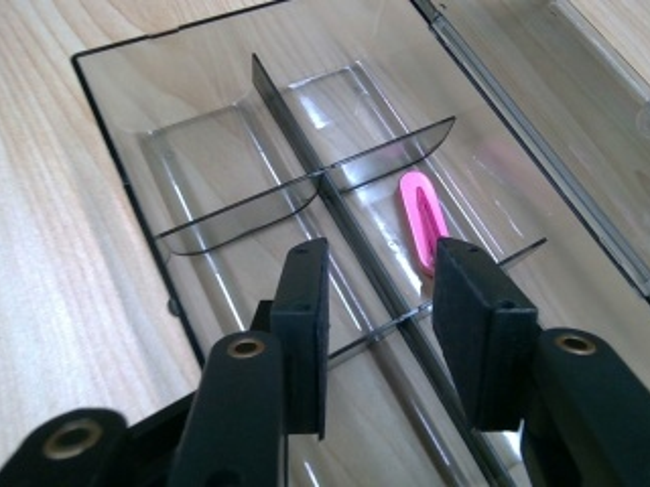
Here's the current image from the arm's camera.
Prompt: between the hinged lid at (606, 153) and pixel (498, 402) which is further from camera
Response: The hinged lid at (606, 153)

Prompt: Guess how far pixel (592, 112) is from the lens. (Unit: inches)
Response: About 8 in

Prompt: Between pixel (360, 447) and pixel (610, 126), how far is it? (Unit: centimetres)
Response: About 19 cm

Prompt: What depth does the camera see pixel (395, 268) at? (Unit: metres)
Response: About 0.17 m

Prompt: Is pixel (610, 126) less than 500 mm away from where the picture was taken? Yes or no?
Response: Yes

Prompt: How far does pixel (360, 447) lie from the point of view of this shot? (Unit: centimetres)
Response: About 15 cm

